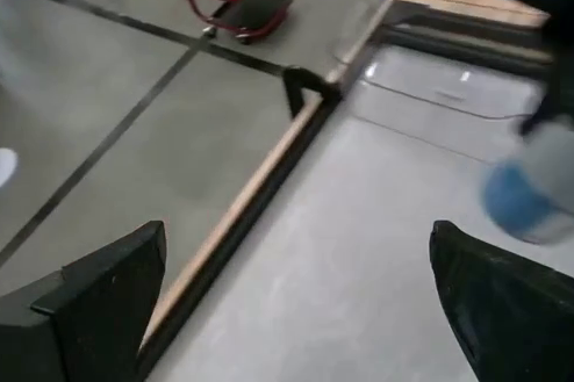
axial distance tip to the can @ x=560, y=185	0.089m
